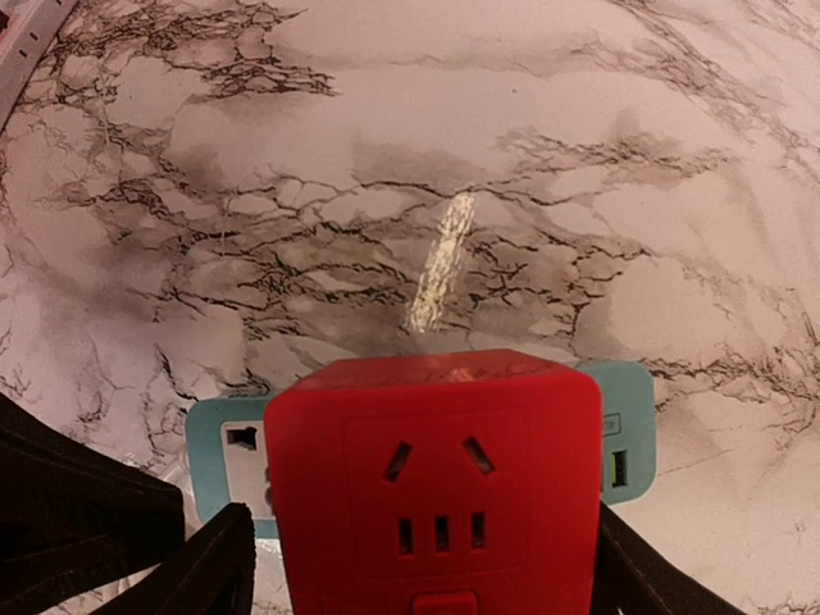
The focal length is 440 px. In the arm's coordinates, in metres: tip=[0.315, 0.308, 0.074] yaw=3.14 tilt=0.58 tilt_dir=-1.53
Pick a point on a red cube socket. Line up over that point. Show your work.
Red cube socket: at (437, 477)
Spot straight below the gripper: (404, 528)
Error right in the image ~ 0.007 m
Error up in the image ~ 0.020 m
Image right, in the arm's axes = (cos(yaw), sin(yaw)) = (cos(3.14), sin(3.14)) = (-1.000, 0.002)
Image up, in the arm's axes = (-sin(yaw), cos(yaw)) = (-0.002, -1.000)
Move = error right * image right + error up * image up = 0.007 * (-1.000, 0.002) + 0.020 * (-0.002, -1.000) = (-0.007, -0.020) m
Goal = tip + move = (0.315, 0.308) + (-0.007, -0.020) = (0.308, 0.288) m
Distance to move = sqrt((-0.007)**2 + (-0.020)**2) = 0.021 m
Lined up already (within 0.02 m)? 0.021 >= 0.02, so no
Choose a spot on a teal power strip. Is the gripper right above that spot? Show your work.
Teal power strip: at (624, 383)
Spot straight below the gripper: (404, 528)
Error right in the image ~ 0.072 m
Error up in the image ~ 0.029 m
Image right, in the arm's axes = (cos(yaw), sin(yaw)) = (cos(3.14), sin(3.14)) = (-1.000, 0.002)
Image up, in the arm's axes = (-sin(yaw), cos(yaw)) = (-0.002, -1.000)
Move = error right * image right + error up * image up = 0.072 * (-1.000, 0.002) + 0.029 * (-0.002, -1.000) = (-0.072, -0.029) m
Goal = tip + move = (0.315, 0.308) + (-0.072, -0.029) = (0.243, 0.279) m
Distance to move = sqrt((-0.072)**2 + (-0.029)**2) = 0.078 m
Lined up (within 0.02 m)? 0.078 >= 0.02, so no
